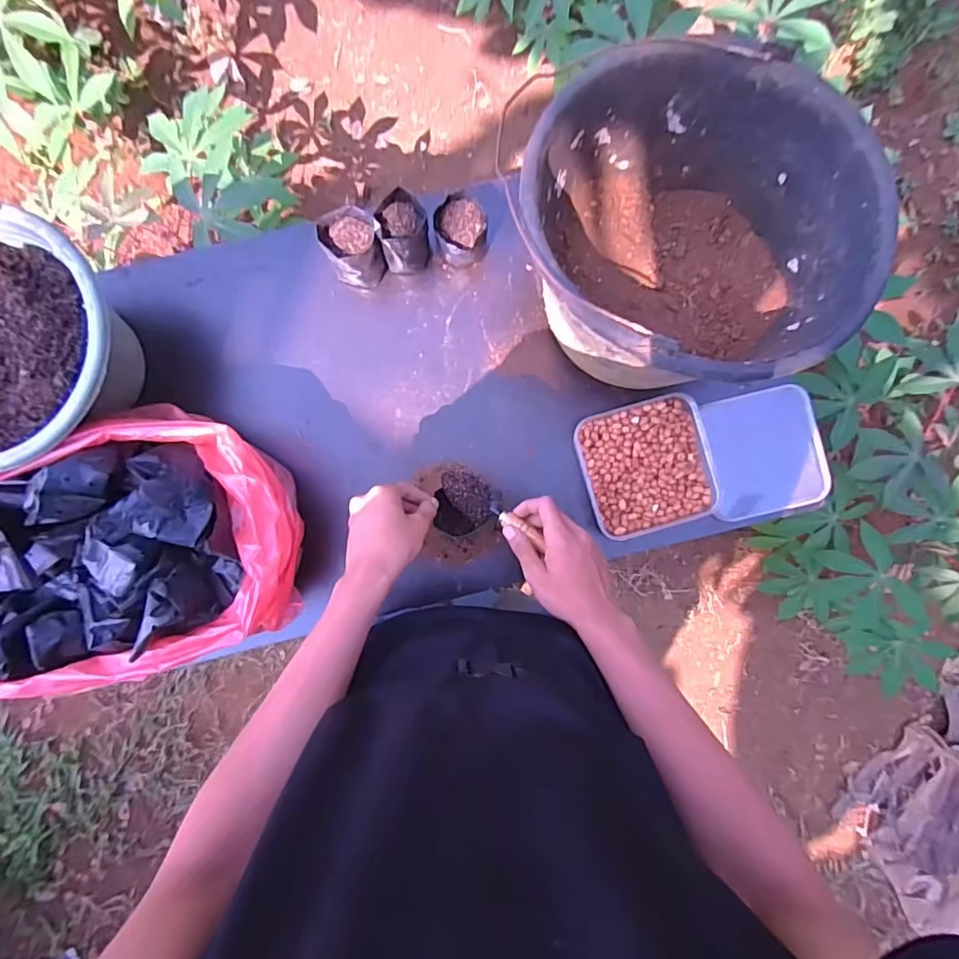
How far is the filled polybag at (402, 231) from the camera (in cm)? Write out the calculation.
Edges: (395, 188), (414, 274)
Real size ≈ 10.4 cm
Size in pixels = √((414 − 395)² + (274 − 188)²) = 88 px
Focal length ≈ 550 px
Distance = focal length × real size ÷ size in pixels = 550 × 10.4 ÷ 88 = 65.0 cm
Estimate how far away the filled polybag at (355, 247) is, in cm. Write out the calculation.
Edges: (340, 207), (362, 289)
Real size ≈ 10.0 cm
Size in pixels = √((362 − 340)² + (289 − 207)²) = 85 px
Distance = focal length × real size ÷ size in pixels = 550 × 10.0 ÷ 85 = 64.7 cm
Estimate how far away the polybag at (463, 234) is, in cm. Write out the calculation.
Edges: (460, 192), (460, 266)
Real size ≈ 9.0 cm
Size in pixels = 266 − 192 = 74 px
Distance = focal length × real size ÷ size in pixels = 550 × 9.0 ÷ 74 = 66.9 cm
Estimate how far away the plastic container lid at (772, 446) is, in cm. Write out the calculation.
Edges: (743, 394), (773, 518)
Real size ≈ 15.6 cm
Size in pixels = √((773 − 743)² + (518 − 394)²) = 128 px
Distance = focal length × real size ÷ size in pixels = 550 × 15.6 ÷ 128 = 67.0 cm
